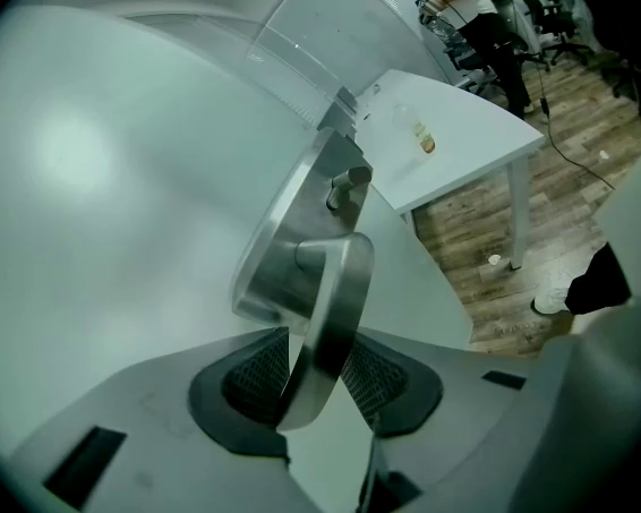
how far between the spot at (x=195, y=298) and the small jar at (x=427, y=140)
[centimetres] 65.3 cm
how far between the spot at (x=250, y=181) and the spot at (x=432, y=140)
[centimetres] 50.7 cm
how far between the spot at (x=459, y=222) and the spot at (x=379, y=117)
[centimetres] 84.2 cm
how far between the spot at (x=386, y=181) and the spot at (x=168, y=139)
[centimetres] 61.8 cm
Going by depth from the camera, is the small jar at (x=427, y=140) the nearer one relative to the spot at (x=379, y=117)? yes
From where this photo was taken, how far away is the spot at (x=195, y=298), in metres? 0.251 m
